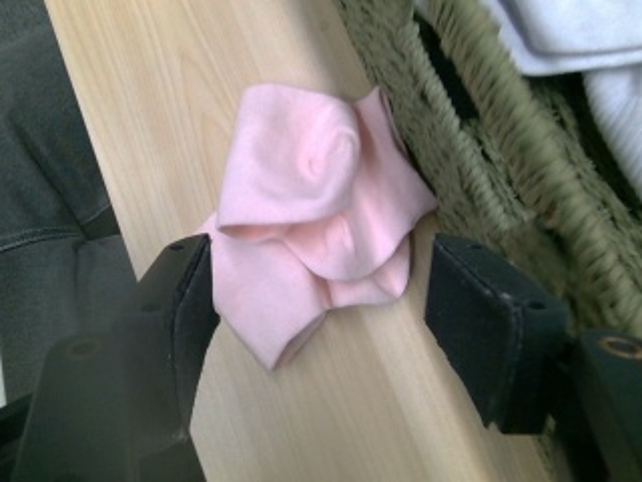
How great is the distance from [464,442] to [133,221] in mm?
206

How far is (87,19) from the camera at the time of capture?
25.4cm

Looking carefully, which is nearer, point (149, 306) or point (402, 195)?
point (149, 306)

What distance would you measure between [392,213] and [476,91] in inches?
3.73

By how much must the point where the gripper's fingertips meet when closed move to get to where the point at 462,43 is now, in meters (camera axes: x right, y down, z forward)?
(0.038, -0.059, 0.003)

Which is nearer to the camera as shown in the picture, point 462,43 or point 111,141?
point 462,43

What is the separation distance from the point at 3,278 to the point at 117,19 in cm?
21.4

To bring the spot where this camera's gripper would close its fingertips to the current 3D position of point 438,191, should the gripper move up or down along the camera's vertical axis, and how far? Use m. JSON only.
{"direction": "up", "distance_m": 0.030}

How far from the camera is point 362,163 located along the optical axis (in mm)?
214

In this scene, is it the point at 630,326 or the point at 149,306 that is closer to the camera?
the point at 149,306

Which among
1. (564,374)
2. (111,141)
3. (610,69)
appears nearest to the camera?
(564,374)

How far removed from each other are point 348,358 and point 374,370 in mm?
14

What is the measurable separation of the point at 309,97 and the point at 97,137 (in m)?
0.13

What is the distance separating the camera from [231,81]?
0.788ft

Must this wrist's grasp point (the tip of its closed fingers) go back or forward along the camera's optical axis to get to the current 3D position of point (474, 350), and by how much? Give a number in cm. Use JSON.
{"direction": "back", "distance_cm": 2.7}

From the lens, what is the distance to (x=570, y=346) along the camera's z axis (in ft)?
0.24

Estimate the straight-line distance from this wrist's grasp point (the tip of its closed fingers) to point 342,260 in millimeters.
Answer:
88

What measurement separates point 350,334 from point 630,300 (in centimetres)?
13.7

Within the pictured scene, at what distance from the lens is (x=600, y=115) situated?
0.671ft

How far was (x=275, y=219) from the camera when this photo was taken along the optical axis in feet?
0.63

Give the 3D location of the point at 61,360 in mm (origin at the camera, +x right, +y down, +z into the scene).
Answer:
(-39, 18, 62)

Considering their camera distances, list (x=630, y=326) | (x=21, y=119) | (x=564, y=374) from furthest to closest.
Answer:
1. (x=21, y=119)
2. (x=630, y=326)
3. (x=564, y=374)

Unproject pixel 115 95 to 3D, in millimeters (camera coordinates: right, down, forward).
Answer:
(-122, -86, 247)

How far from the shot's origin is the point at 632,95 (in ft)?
0.64

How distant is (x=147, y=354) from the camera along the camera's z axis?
0.221ft

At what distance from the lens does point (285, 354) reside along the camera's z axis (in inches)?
8.63

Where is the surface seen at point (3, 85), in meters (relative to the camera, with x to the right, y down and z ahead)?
(-0.261, -0.128, 0.333)
